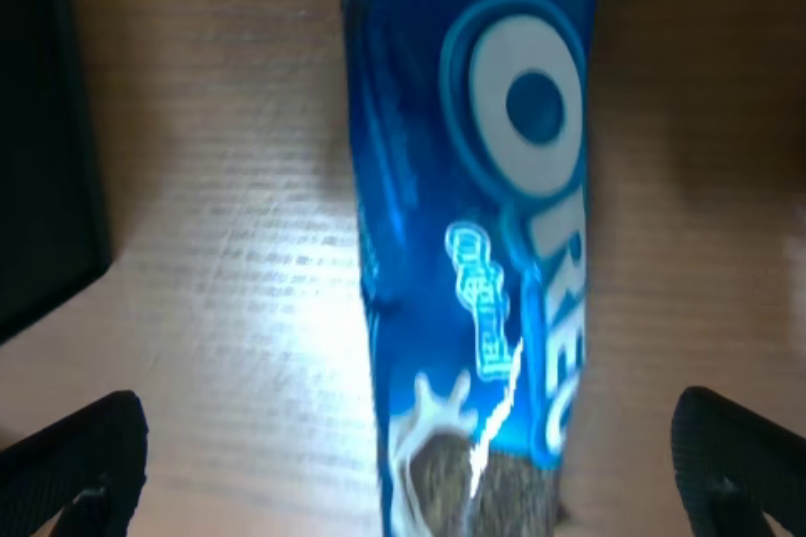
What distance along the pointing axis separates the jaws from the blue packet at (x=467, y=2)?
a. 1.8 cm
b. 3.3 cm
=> a
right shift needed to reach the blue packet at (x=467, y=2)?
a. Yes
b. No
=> a
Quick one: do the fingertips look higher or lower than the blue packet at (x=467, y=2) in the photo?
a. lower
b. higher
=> a
